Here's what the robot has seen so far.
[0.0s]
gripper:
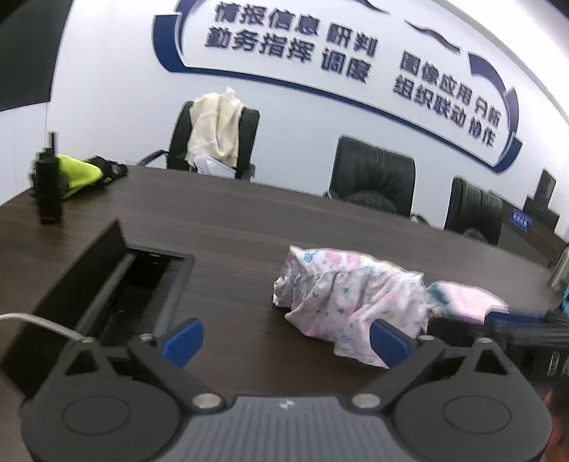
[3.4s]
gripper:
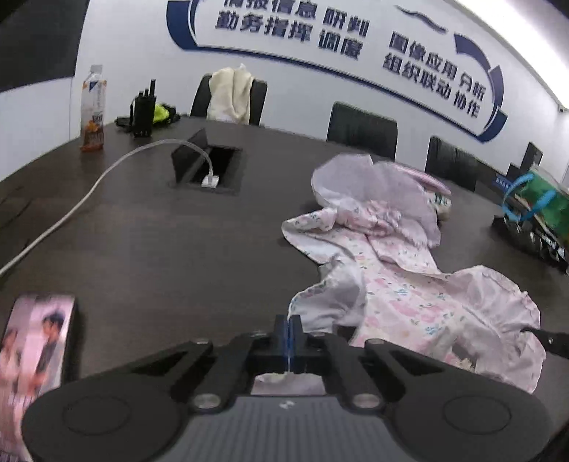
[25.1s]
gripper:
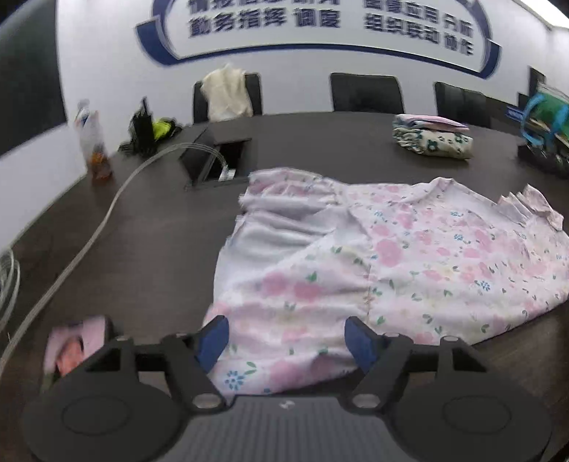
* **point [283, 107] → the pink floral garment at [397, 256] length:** 231.6 cm
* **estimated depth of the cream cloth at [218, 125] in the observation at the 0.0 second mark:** 131.1 cm
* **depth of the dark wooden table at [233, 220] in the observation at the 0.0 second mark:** 51.7 cm
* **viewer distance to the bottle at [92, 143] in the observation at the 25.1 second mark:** 48.6 cm
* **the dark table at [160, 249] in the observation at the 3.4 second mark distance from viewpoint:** 27.4 cm
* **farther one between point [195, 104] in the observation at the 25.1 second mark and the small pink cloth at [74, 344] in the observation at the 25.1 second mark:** Point [195, 104] in the observation at the 25.1 second mark
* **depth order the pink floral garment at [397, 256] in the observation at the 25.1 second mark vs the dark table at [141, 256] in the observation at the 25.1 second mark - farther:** The dark table
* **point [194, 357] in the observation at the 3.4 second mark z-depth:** 7.8 cm
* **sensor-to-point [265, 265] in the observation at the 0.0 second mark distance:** 40.5 cm
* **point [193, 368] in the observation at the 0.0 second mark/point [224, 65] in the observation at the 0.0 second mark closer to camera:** Point [193, 368] in the observation at the 0.0 second mark
